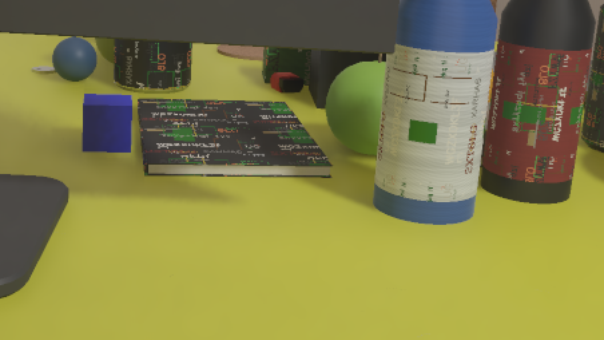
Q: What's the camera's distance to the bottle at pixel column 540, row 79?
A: About 62.8 cm
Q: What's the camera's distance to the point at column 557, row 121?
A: About 63.6 cm
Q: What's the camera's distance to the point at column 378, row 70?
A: About 71.0 cm
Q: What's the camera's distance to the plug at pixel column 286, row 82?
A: About 91.6 cm
